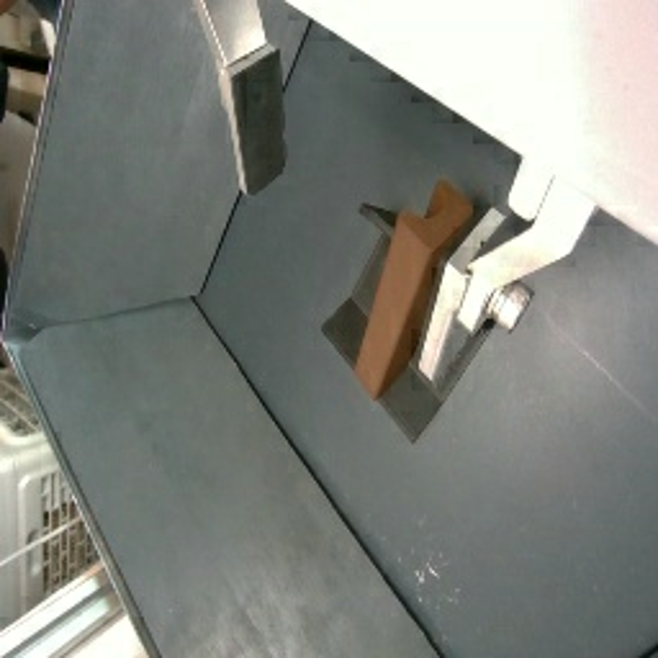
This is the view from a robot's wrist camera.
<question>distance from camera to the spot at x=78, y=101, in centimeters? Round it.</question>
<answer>42 cm</answer>
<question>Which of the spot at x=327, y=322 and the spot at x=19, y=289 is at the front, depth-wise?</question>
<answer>the spot at x=327, y=322</answer>
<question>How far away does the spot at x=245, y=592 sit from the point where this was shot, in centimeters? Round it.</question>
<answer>41 cm</answer>
